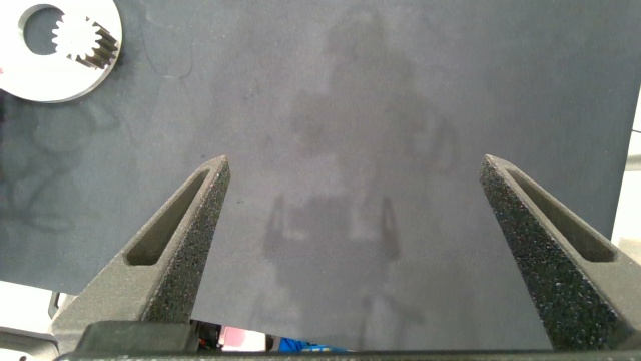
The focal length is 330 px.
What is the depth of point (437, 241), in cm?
32.6
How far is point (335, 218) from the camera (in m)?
0.324
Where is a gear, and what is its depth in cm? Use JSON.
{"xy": [83, 40], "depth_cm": 28.6}
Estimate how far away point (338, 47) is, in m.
0.328
